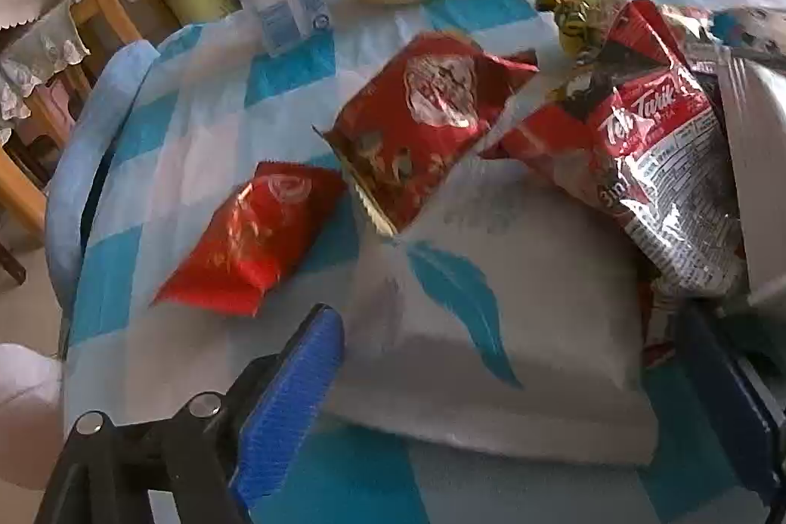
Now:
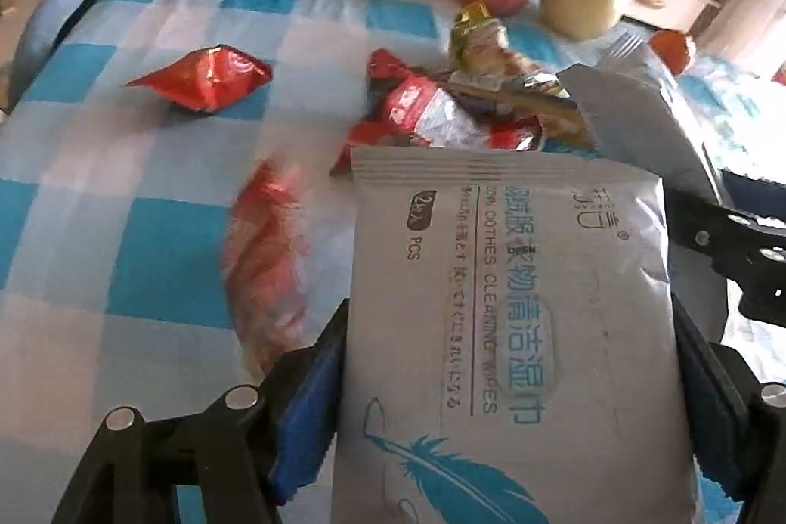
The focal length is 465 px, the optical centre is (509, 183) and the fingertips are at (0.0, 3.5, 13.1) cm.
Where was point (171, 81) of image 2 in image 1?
[205, 274]
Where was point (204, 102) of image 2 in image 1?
[257, 288]
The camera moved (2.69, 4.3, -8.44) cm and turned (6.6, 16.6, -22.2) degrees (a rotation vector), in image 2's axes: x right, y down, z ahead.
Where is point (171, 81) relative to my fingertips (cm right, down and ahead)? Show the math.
In image 1: (205, 274)
Lens distortion: too large to triangulate
Depth ≈ 16.7 cm
Right of the camera ≈ -15.4 cm
Down from the camera ≈ -4.7 cm
Offset = (right, down, depth) - fingertips = (-15.4, -4.7, 16.7) - (0.0, 3.5, 13.1) = (-15.4, -8.2, 3.6) cm
Would the fingertips close on that exact spot? no
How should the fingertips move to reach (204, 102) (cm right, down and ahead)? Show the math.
In image 1: (257, 288)
Lens distortion: too large to triangulate
Depth ≈ 17.4 cm
Right of the camera ≈ -13.7 cm
Down from the camera ≈ -3.6 cm
Offset = (right, down, depth) - fingertips = (-13.7, -3.6, 17.4) - (0.0, 3.5, 13.1) = (-13.7, -7.1, 4.3) cm
Would the fingertips close on that exact spot? no
